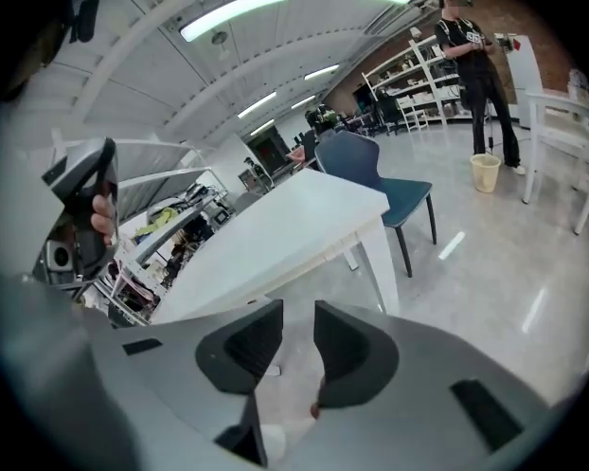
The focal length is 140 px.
Can you tell if the point at (x=312, y=244) is more than 500mm away from the camera? (yes/no)
no
Tell me if the point at (x=327, y=277) is farther away than the point at (x=253, y=199). (yes/no)
no
what is distance of the point at (x=224, y=250) to the camera
No need to be exact. Tell me briefly.
438mm or so.
How much more depth does the point at (x=170, y=195) have than the point at (x=330, y=296)? No need to be exact. Tell me briefly.
It's 638mm farther away.
How far is it from the point at (x=327, y=277) over to the point at (x=312, y=244)? No need to be exact. Tell me briefly.
Somewhere around 955mm.
What depth does the camera see the point at (x=205, y=231) at? No need to be exact. Tell me briefly.
Close to 1553mm.
The point at (x=170, y=195) from the point at (x=205, y=231), distance? No need to be exact. Tell me briefly.
About 817mm, straight-line.
